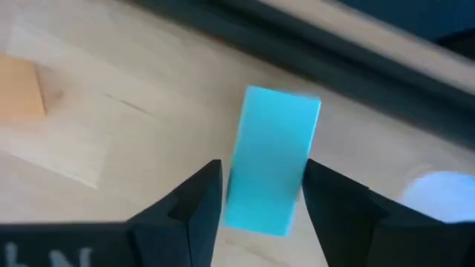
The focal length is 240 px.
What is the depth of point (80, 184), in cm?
13.8
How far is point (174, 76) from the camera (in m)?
0.126
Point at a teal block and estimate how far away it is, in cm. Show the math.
Pixel: (279, 117)
Opposite edges: (256, 231), (284, 92)
Size in the image = √((284 − 256)² + (231 − 92)²) = 142 px
Actual size ≈ 5.9 cm
Distance from the camera = focal length × actual size / size in the image = 240 × 5.9 / 142 = 10.0 cm
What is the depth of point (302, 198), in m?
0.134
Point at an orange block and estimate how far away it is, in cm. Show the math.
Pixel: (22, 107)
Opposite edges: (22, 59), (22, 120)
Size in the image = 120 − 59 = 61 px
Actual size ≈ 3.3 cm
Distance from the camera = focal length × actual size / size in the image = 240 × 3.3 / 61 = 13.0 cm
